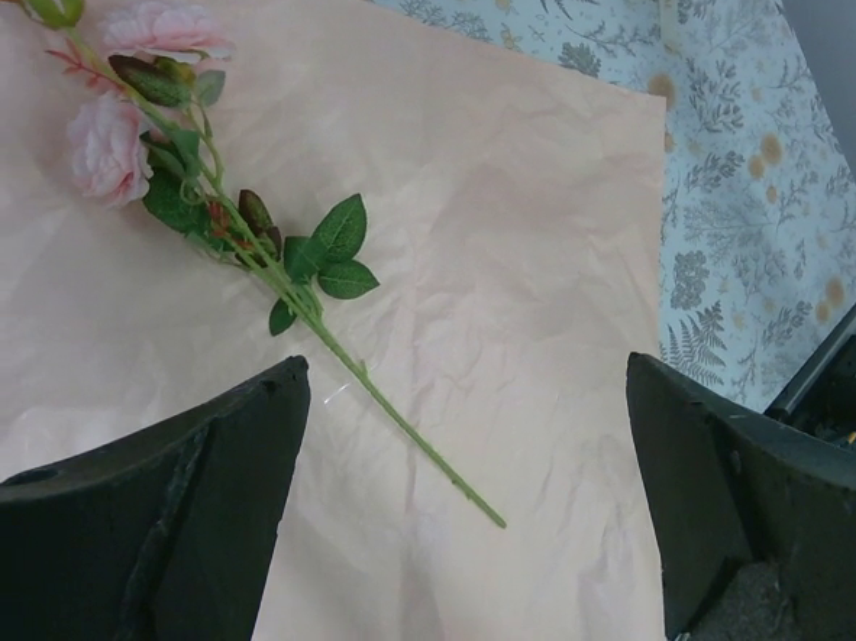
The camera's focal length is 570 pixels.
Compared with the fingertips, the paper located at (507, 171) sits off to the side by 0.034 metres to the right.
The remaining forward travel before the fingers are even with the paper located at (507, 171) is 0.316 metres.
